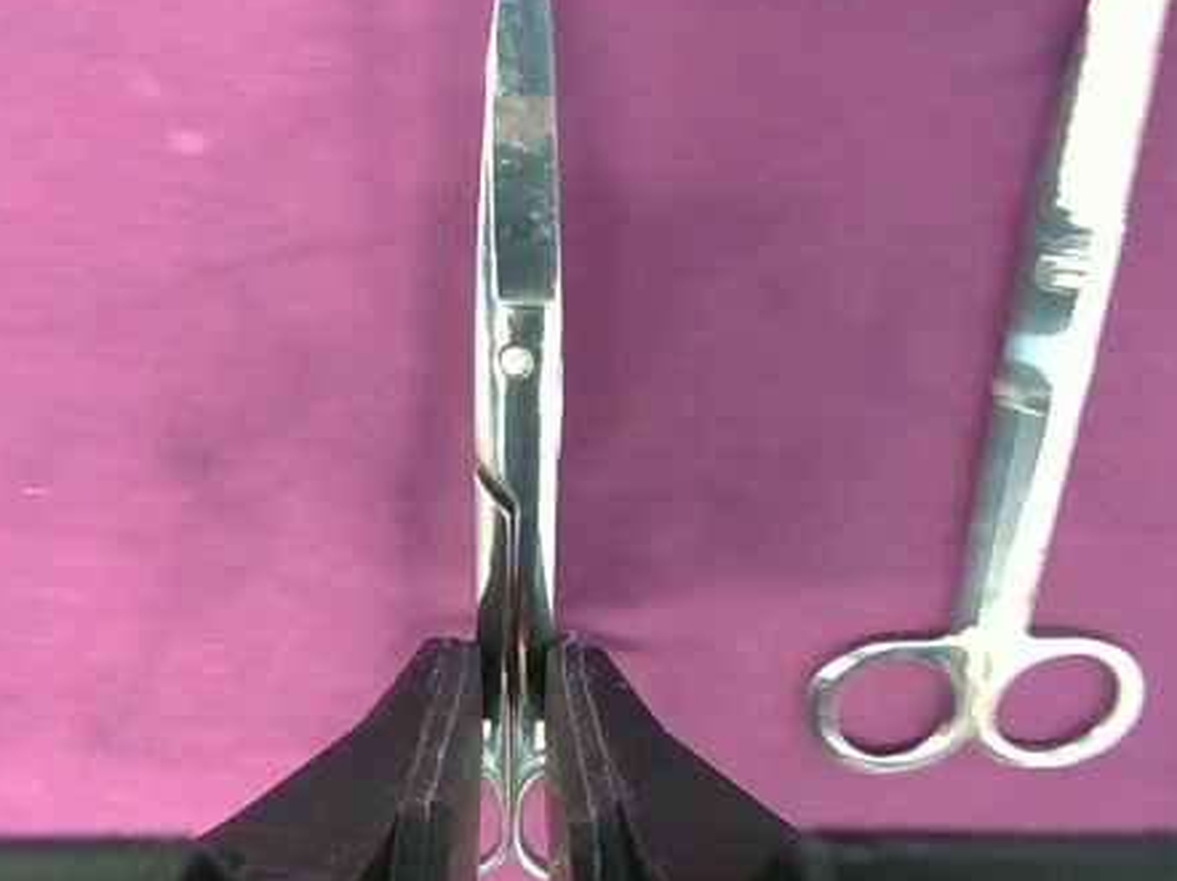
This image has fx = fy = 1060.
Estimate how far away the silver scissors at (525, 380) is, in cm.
12.5
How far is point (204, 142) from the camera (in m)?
0.130
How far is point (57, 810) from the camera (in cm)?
19.5
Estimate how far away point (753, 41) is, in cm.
12.1
